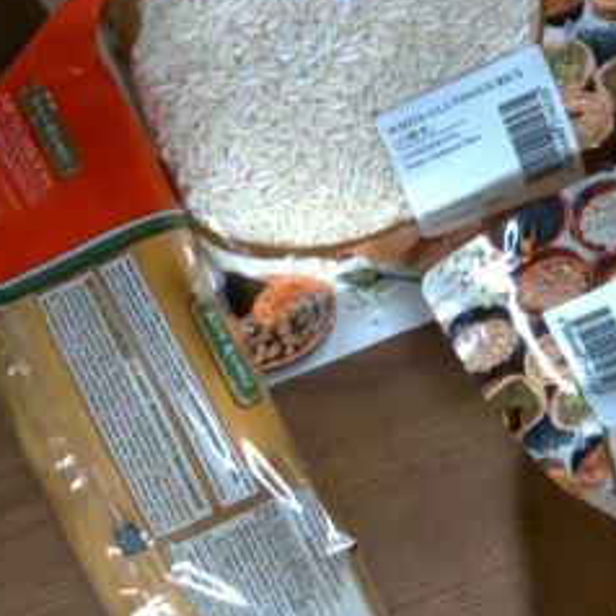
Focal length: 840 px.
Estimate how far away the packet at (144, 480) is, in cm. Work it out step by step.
True span ≈ 7.1 cm
Edges: (61, 519), (280, 419)
Span in the image = √((280 - 61)² + (519 - 419)²) = 241 px
Depth = focal length × true span / span in the image = 840 × 7.1 / 241 = 24.7 cm
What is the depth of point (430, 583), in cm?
28.1
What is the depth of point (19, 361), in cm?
23.3
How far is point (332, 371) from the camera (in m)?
0.274
